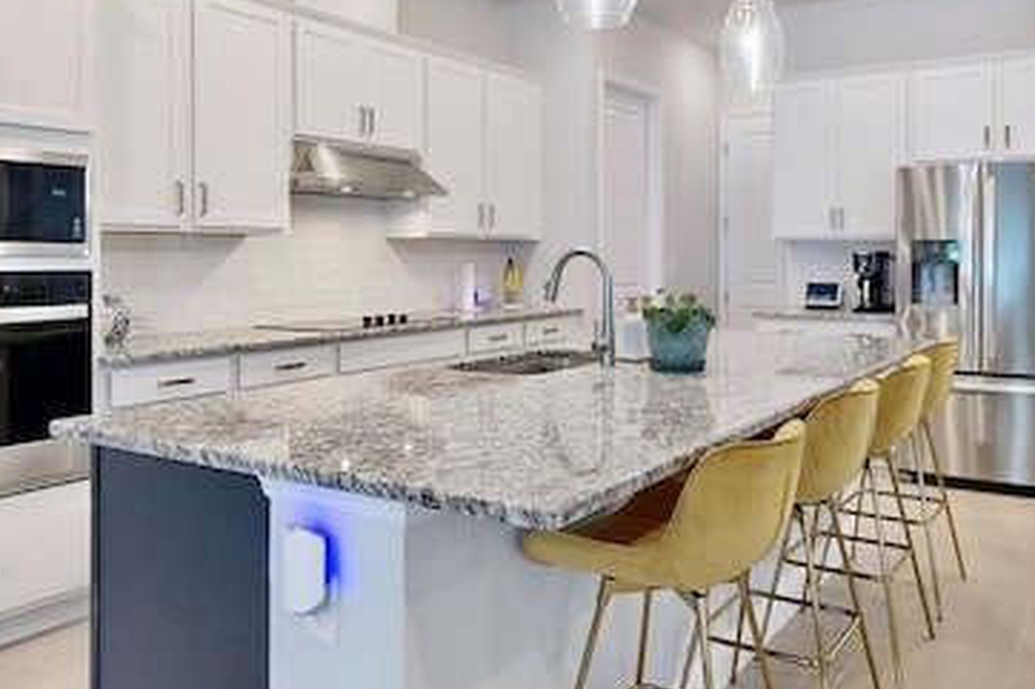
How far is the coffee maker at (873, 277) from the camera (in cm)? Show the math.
Opposite edges: (875, 249), (875, 312)
Physical span ≈ 37.7 cm
Span in pixels = 312 − 249 = 63 px
Focal length ≈ 920 px
Distance from the camera = focal length × physical span / span in pixels = 920 × 37.7 / 63 = 550.5 cm
